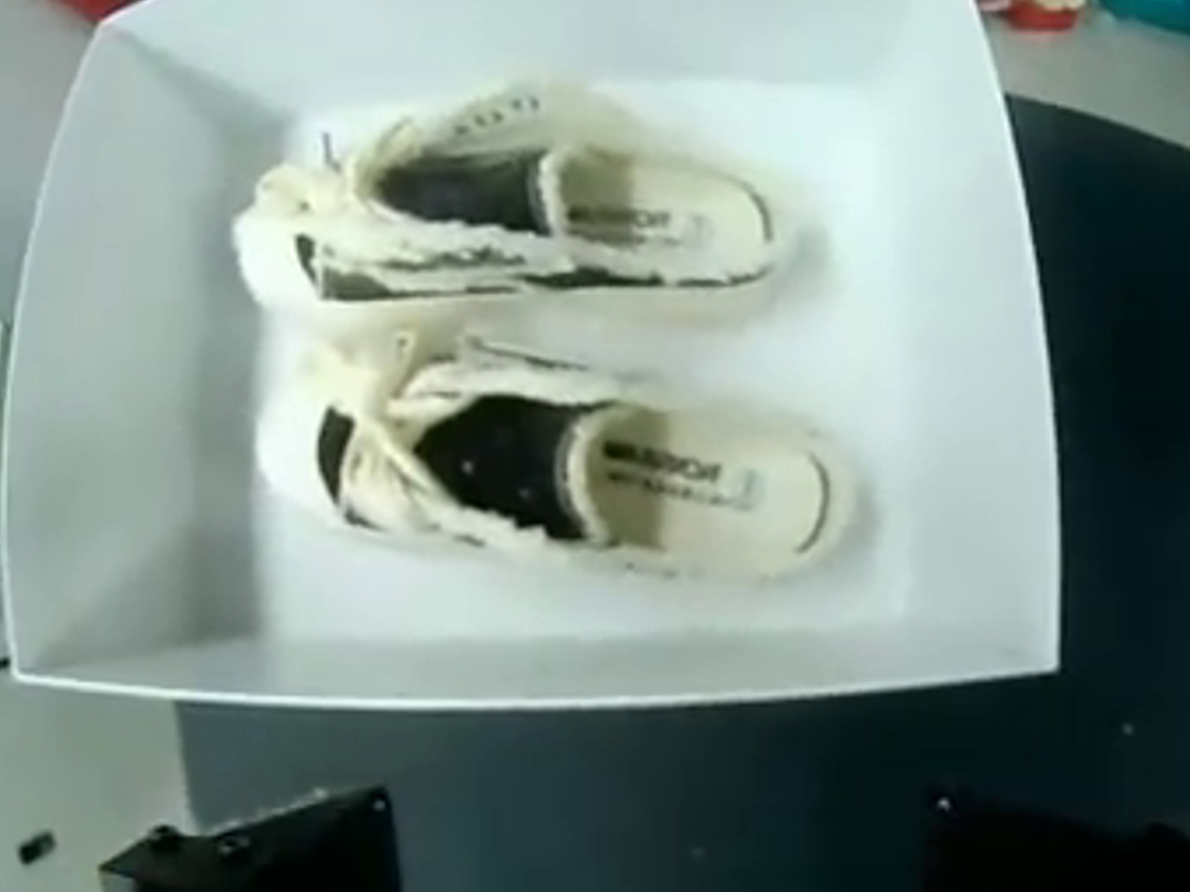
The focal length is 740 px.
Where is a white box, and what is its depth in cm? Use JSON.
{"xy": [803, 36], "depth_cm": 29.1}
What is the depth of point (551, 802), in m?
0.344
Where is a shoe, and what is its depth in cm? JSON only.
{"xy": [432, 439], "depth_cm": 27.6}
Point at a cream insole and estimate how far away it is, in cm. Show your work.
Position in the image: (719, 491)
Edge pixels: (687, 562), (738, 416)
Size in the image = √((738 − 687)² + (562 − 416)²) = 155 px
Actual size ≈ 6.6 cm
Depth = focal length × actual size / size in the image = 740 × 6.6 / 155 = 31.5 cm
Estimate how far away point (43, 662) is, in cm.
21.8
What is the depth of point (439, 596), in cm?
34.1
